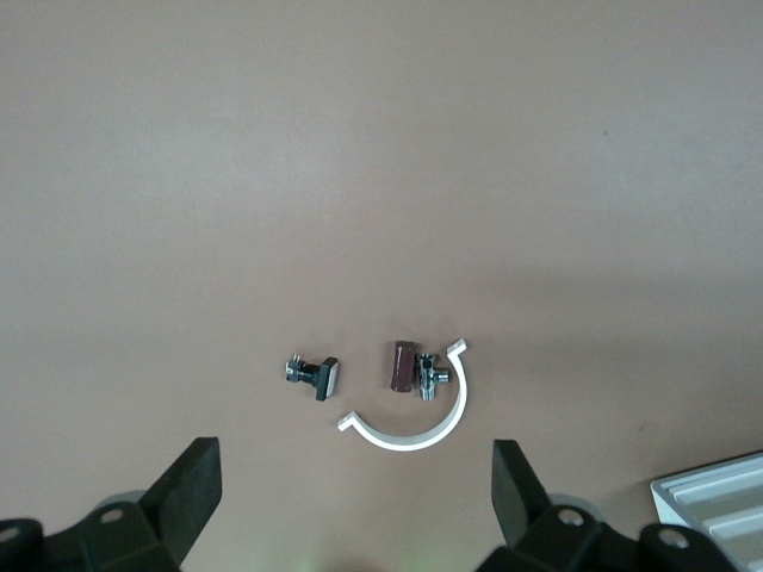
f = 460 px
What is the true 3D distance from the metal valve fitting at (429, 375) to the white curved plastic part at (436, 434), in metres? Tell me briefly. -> Around 0.081m, point to point.
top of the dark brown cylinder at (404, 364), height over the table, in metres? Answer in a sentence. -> It reaches 0.026m.
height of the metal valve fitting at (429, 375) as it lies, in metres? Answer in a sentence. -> Its top is 0.018m up.
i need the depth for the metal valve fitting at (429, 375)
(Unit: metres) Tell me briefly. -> 0.592m or so.
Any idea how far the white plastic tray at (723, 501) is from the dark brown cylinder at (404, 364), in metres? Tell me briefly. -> About 0.448m apart.
